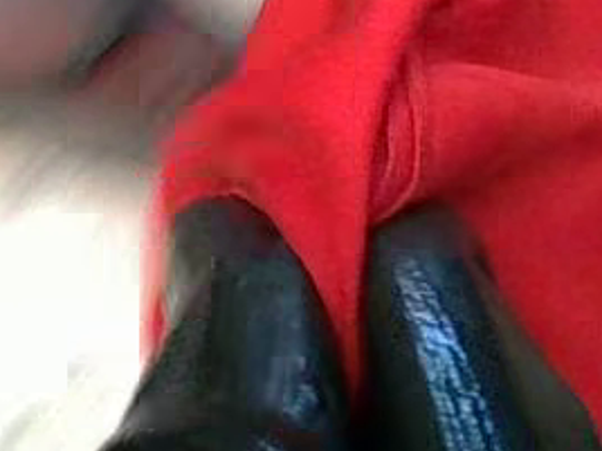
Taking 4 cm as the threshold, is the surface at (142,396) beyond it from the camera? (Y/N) Y.
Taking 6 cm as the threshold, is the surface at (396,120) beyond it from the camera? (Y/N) Y.
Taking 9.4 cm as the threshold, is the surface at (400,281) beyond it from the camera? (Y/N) N.
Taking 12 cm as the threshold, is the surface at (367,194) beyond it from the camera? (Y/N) N.
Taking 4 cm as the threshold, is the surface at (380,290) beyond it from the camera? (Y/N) Y.
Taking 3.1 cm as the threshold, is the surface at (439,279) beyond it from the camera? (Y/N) Y.
